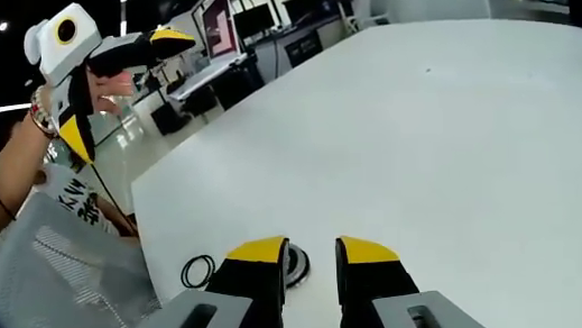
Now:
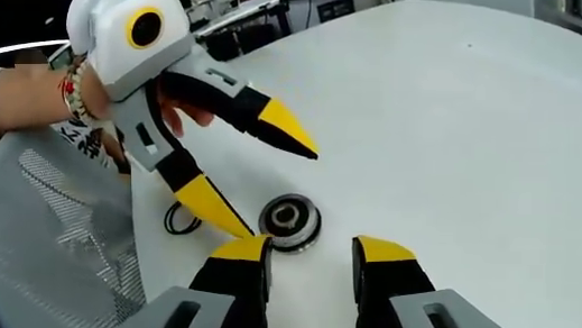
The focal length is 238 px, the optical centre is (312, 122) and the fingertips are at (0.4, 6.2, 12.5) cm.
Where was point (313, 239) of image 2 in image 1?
[305, 275]
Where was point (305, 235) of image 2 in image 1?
[298, 273]
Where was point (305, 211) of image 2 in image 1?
[295, 255]
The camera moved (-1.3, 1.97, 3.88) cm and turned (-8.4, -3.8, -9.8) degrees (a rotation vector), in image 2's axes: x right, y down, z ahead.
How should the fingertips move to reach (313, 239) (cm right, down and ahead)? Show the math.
In image 1: (305, 275)
Lens distortion: too large to triangulate
Estimated depth ≈ 14.4 cm
Right of the camera ≈ 0.0 cm
Down from the camera ≈ 7.7 cm
Offset = (right, down, depth) - fingertips = (0.0, 7.7, 14.4) - (0.4, 6.2, 12.5) = (-0.4, 1.5, 1.9) cm
Between the fingers? no
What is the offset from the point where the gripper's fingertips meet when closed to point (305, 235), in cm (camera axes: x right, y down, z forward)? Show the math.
In image 1: (298, 273)
Lens distortion: too large to triangulate
Estimated depth ≈ 14.0 cm
Right of the camera ≈ -0.5 cm
Down from the camera ≈ 7.2 cm
Offset = (right, down, depth) - fingertips = (-0.5, 7.2, 14.0) - (0.4, 6.2, 12.5) = (-0.9, 1.0, 1.5) cm
Between the fingers? maybe
